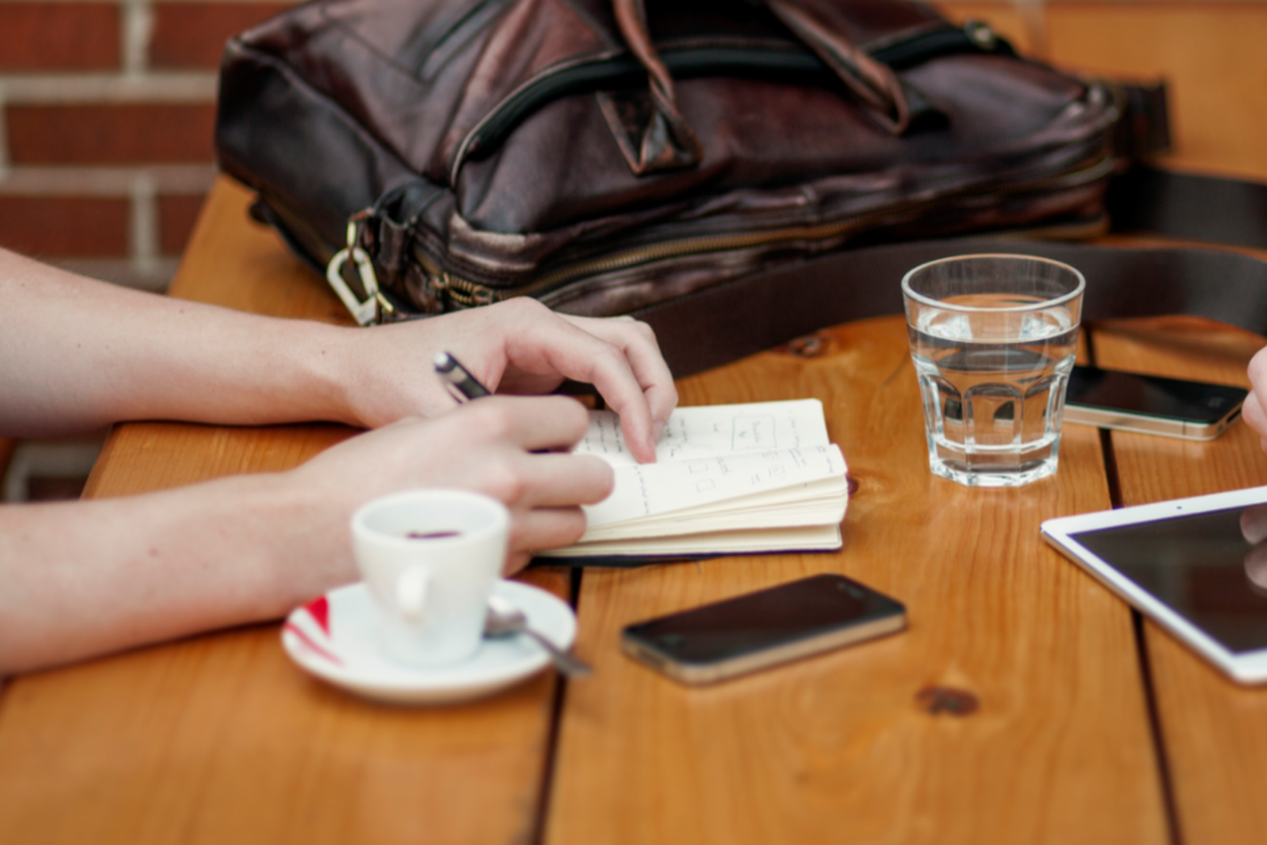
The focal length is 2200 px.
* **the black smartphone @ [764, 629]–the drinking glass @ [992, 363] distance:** 20.1 centimetres
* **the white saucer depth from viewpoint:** 82.9 centimetres
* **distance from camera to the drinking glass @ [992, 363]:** 102.2 centimetres
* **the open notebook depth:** 97.1 centimetres
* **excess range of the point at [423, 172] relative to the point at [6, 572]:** 30.0 centimetres
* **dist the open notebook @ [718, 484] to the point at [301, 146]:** 40.9 centimetres
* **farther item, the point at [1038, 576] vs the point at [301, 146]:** the point at [301, 146]
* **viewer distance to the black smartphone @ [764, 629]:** 89.0 centimetres
